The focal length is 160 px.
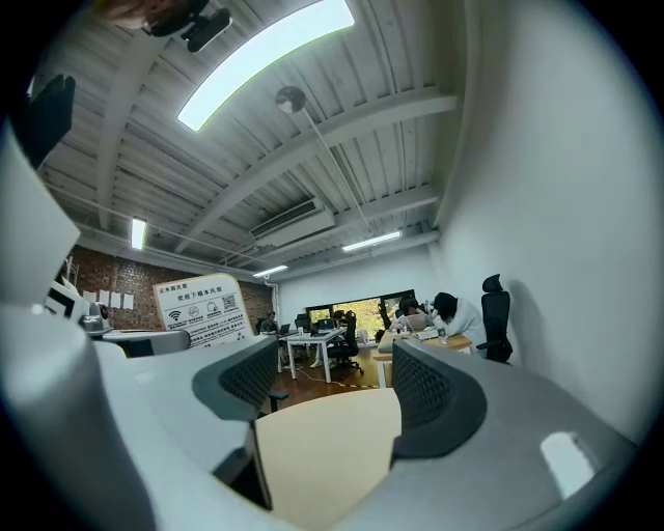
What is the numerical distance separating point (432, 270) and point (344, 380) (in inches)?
125.48

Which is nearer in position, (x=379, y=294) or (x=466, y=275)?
(x=466, y=275)

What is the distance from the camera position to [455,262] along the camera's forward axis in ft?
8.082

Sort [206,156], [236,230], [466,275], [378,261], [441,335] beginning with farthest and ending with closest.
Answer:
1. [378,261]
2. [236,230]
3. [466,275]
4. [206,156]
5. [441,335]

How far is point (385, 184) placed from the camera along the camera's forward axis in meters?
2.270

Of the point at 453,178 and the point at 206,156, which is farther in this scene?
the point at 453,178

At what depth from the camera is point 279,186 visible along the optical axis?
203.7cm

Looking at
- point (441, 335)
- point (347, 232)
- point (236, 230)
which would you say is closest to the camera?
point (441, 335)

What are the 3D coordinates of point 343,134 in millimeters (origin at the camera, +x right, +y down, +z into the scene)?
(89, -1138, 1165)

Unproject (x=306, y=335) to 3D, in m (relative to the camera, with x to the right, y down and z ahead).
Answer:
(-0.494, 1.327, 2.680)

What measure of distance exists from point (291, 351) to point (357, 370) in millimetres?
1205

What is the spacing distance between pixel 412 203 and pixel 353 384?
2935 mm

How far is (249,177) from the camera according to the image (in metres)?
1.548

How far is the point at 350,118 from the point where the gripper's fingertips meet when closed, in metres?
1.670

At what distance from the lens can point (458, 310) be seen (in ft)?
3.949

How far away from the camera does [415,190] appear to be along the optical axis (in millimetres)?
2335

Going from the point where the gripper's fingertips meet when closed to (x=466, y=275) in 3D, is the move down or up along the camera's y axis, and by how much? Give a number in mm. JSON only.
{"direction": "down", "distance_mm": 157}

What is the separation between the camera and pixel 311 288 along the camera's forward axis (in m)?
4.972

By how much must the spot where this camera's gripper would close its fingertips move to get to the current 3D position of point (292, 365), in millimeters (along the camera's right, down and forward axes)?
(-703, 1702, 2241)

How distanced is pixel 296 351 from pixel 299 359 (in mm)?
693

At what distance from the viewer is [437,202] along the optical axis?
7.734ft

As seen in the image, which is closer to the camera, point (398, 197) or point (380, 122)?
point (380, 122)

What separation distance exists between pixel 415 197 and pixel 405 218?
3.414ft

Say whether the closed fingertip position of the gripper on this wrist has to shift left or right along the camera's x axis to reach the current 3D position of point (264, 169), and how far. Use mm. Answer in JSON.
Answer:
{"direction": "left", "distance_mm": 734}

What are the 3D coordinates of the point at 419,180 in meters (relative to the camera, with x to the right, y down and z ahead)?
(1.395, -1.328, 2.205)

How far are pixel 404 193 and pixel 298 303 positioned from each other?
4404 mm

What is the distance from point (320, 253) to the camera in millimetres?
4644
